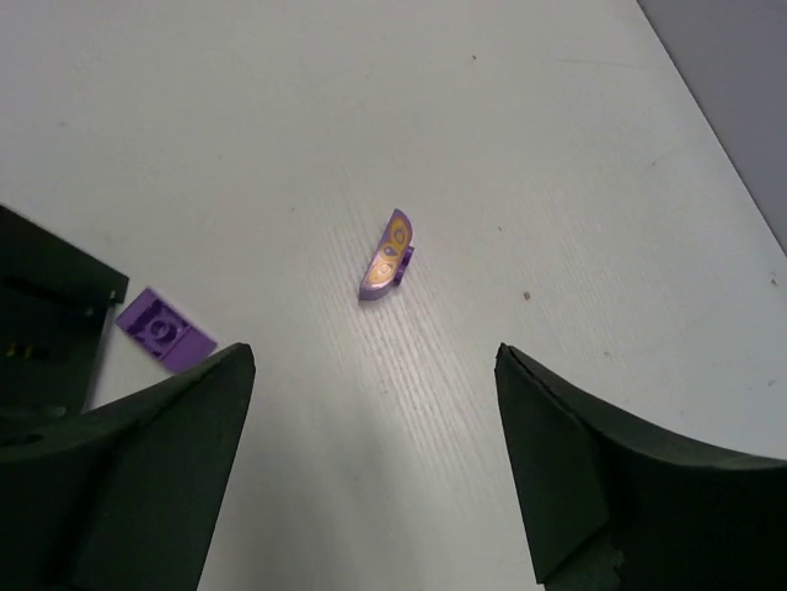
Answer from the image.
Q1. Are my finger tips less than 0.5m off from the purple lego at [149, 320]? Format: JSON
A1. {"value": true}

